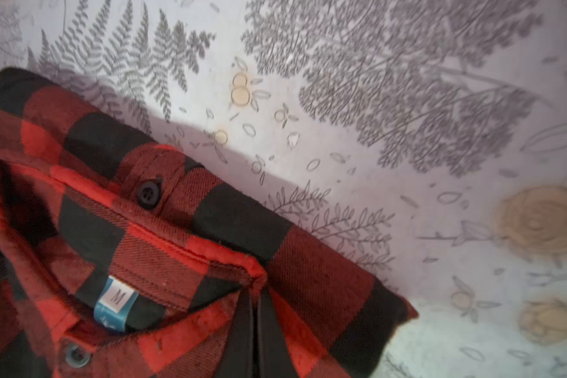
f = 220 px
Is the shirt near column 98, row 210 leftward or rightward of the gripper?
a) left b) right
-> a)
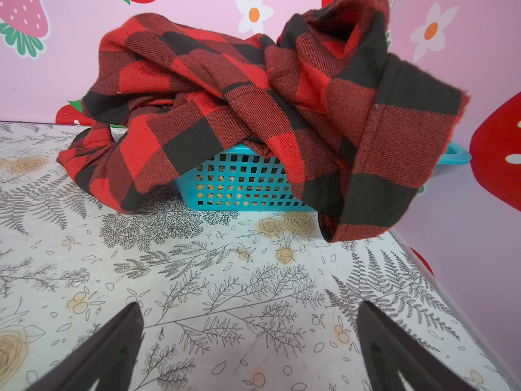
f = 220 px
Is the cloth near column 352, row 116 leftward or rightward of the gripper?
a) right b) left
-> a)
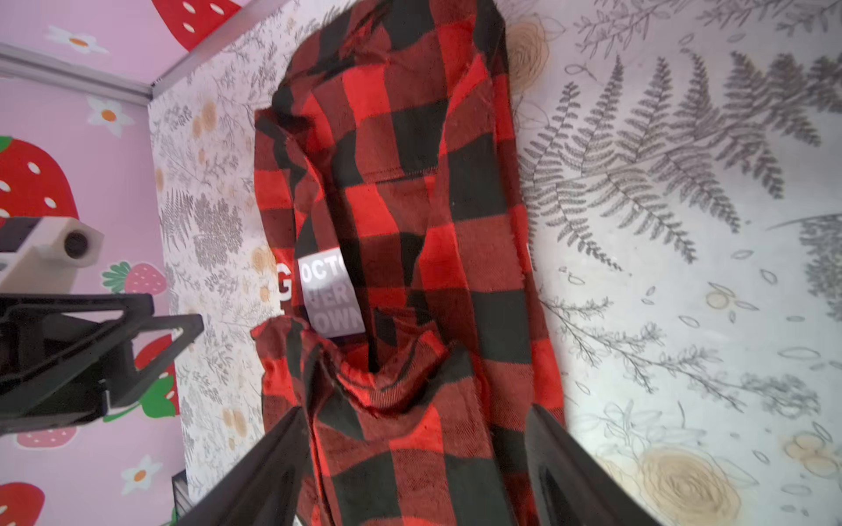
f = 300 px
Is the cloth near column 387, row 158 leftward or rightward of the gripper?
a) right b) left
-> b)
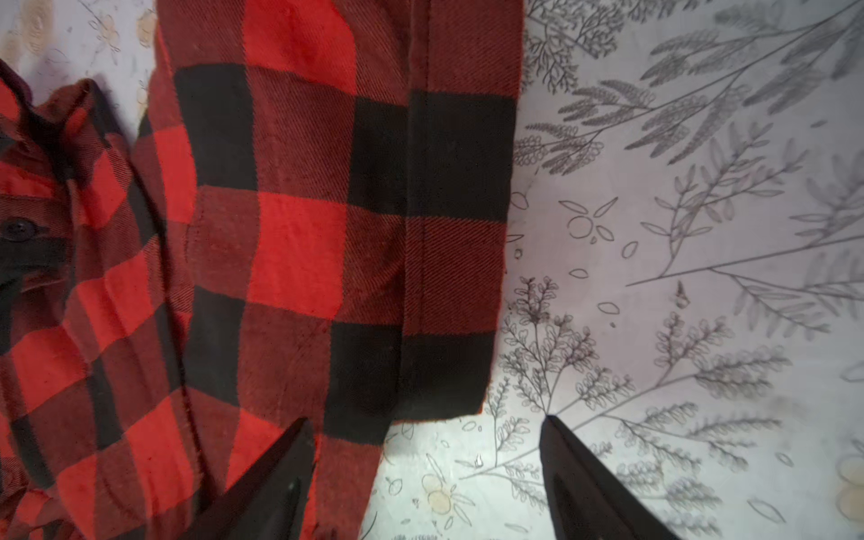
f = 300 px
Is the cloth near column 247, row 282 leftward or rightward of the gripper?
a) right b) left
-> b)
